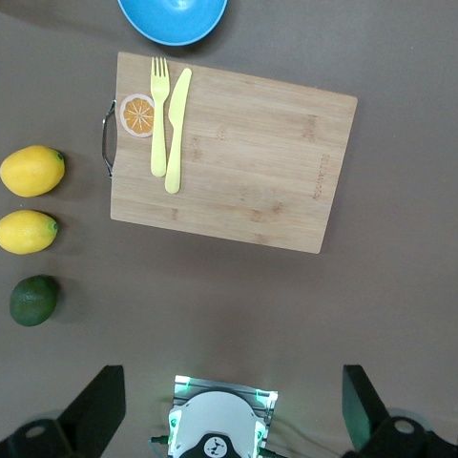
Is the orange near (x=136, y=105) further left than the gripper is? True or false?
true
What advance is still needed to bring the fingertips level with the orange near (x=136, y=105)? In inches, please. A rough figure will do.
about 14 in
